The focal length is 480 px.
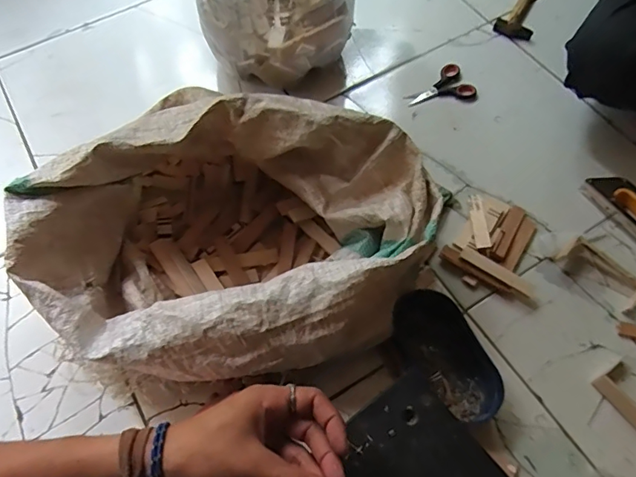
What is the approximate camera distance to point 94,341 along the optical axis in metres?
0.488

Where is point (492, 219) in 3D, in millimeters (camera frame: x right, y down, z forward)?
(238, -26, 658)

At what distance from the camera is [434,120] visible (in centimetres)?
75.9

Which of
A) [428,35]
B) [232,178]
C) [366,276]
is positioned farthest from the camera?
[428,35]

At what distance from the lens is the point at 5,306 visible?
61.3 cm

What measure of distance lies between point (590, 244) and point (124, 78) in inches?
31.73

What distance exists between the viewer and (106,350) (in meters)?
0.473

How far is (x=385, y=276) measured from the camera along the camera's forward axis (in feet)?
1.580

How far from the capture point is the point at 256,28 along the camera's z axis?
2.344 feet

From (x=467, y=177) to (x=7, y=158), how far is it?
27.16 inches

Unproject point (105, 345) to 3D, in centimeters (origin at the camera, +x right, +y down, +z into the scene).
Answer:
(-21.5, 10.8, 47.7)

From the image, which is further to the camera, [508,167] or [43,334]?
[508,167]

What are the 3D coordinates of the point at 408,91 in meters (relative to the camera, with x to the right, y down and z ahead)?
(0.148, -0.239, 0.780)

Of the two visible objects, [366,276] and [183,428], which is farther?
[366,276]

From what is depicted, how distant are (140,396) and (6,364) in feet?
0.604

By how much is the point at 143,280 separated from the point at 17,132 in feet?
1.215

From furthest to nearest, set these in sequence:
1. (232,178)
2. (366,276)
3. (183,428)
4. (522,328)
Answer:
(232,178)
(522,328)
(366,276)
(183,428)

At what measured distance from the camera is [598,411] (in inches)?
21.68

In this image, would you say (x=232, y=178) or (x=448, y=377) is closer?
(x=448, y=377)

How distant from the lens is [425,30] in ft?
2.895

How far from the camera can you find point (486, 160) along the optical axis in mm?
726

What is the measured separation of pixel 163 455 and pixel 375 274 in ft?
0.814

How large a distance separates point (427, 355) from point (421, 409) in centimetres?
15.8
